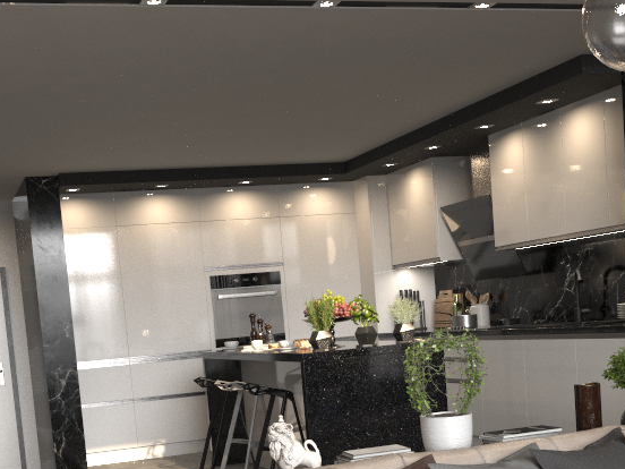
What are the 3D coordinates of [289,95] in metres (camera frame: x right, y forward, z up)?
(-0.14, 6.04, 0.79)

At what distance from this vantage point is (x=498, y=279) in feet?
26.9

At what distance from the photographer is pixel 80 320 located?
8.30m

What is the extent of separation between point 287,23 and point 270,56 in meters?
0.53

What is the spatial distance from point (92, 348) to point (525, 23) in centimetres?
476

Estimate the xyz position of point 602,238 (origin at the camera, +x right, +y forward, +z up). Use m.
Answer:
(1.97, 6.98, -0.05)

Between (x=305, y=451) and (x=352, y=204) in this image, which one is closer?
(x=305, y=451)

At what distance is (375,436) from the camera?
575 cm

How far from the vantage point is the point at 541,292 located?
25.1ft

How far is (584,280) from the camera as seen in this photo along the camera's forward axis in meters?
7.16

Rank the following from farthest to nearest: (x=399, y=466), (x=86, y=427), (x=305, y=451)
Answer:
(x=86, y=427)
(x=305, y=451)
(x=399, y=466)

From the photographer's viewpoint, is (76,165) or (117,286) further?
(117,286)

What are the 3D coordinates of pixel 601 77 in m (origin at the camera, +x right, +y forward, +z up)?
(1.61, 5.93, 0.85)

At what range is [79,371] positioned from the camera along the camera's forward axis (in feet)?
27.1

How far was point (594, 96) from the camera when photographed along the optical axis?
21.0 ft

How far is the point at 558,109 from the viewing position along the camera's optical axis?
6.73 meters

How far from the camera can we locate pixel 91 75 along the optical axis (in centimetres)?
512

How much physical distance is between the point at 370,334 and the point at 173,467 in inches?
105

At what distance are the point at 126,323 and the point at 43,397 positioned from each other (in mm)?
942

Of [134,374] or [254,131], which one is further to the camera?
[134,374]

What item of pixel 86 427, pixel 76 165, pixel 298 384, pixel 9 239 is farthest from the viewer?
pixel 9 239

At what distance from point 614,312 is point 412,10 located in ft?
10.3

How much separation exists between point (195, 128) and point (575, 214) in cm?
252
